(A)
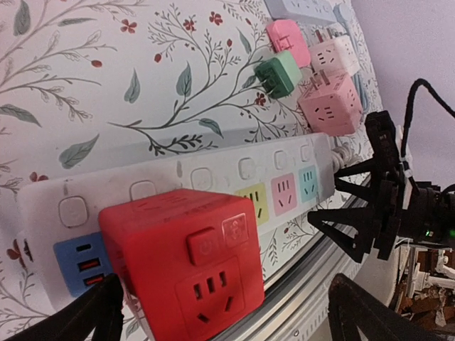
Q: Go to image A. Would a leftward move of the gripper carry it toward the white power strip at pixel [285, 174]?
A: no
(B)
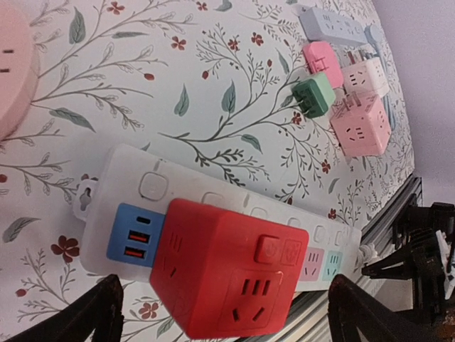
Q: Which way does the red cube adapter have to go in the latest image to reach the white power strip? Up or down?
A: up
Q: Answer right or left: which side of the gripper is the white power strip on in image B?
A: left
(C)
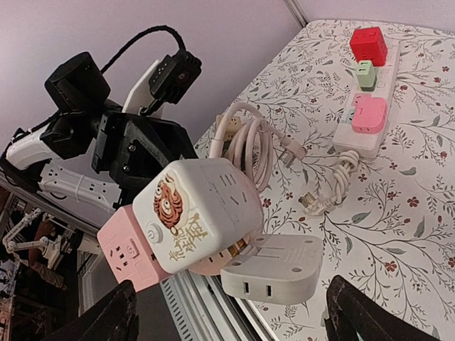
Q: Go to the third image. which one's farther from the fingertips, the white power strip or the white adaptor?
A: the white power strip
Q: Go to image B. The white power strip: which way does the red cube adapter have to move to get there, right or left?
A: left
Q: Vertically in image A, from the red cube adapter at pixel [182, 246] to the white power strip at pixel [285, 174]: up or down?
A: up
